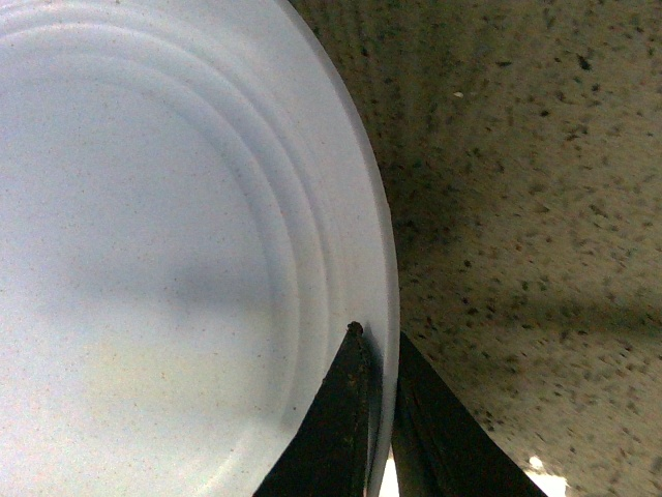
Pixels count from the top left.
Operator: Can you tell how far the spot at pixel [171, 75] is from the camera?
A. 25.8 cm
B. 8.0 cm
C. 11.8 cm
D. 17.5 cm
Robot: C.
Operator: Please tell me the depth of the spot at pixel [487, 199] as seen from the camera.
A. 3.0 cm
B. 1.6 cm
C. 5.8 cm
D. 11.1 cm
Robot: D.
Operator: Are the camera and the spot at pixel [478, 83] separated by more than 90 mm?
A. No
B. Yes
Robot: B.
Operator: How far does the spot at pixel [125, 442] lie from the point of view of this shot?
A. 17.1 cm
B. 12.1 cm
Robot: B.
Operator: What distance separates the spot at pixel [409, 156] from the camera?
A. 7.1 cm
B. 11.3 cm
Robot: B.
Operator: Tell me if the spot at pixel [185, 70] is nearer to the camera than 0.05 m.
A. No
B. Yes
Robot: A.
